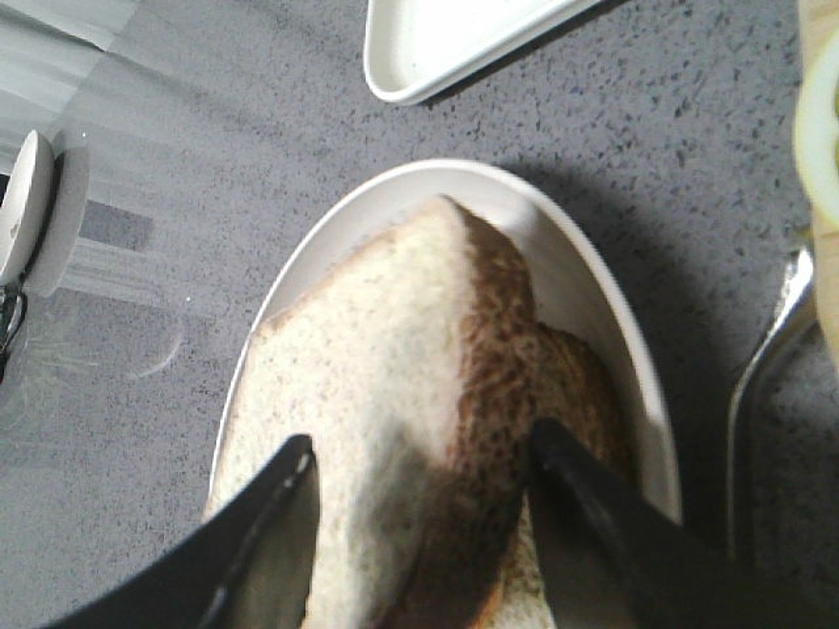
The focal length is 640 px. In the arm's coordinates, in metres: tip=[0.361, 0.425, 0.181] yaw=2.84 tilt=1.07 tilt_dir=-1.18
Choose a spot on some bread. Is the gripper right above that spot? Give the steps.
Bread: pixel (367, 419)
Where the gripper would land: (432, 476)
Error right in the image: about -0.024 m
Error up in the image: about 0.013 m
Image right, in the arm's axes = (cos(yaw), sin(yaw)) = (cos(2.84), sin(2.84)) = (-0.955, 0.297)
Image up, in the arm's axes = (-sin(yaw), cos(yaw)) = (-0.297, -0.955)
Move = error right * image right + error up * image up = -0.024 * (-0.955, 0.297) + 0.013 * (-0.297, -0.955) = (0.019, -0.020) m
Target = tip + move = (0.361, 0.425) + (0.019, -0.020) = (0.380, 0.405) m
Distance to move = sqrt(0.019^2 + (-0.020)^2) = 0.028 m
Lined up (within 0.02 m)? 0.028 >= 0.02, so no
